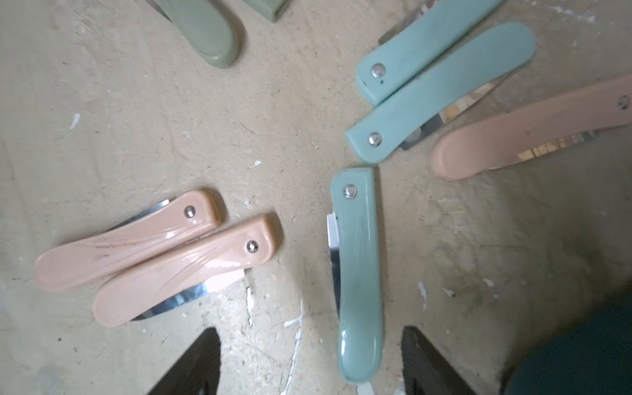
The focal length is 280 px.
Say the depth of the surface at (x=545, y=333). Tell me briefly.
14.2 centimeters.
From this vantage point, how far off is the surface at (x=426, y=0)? Tell me briefly.
Roughly 14.1 centimeters.
How far does the surface at (x=133, y=61) lie from the point of view of this shot? Tell me briefly.
Estimated at 14.6 centimeters.
What's the depth to the surface at (x=18, y=109)? Tell me briefly.
Approximately 14.8 centimeters.
dist the surface at (x=545, y=333) to the surface at (x=426, y=0)? Tell me briefly.
About 16.7 centimeters, straight-line.
what depth is the surface at (x=331, y=335) at
Answer in a sentence.
I'd estimate 14.6 centimeters.
Let me know the depth of the surface at (x=196, y=233). Answer in a sentence.
I'd say 14.0 centimeters.
